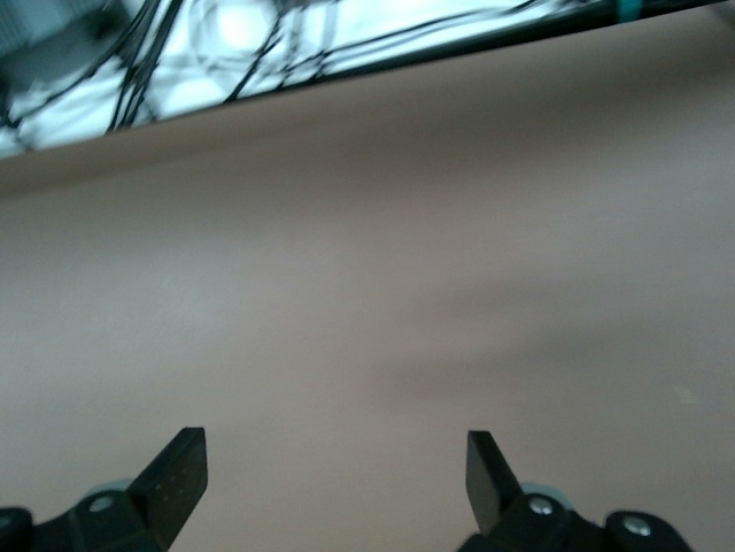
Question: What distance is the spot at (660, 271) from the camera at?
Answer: 41.7 cm.

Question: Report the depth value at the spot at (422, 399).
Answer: 41.8 cm.

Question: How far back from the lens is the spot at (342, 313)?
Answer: 42.2 cm.

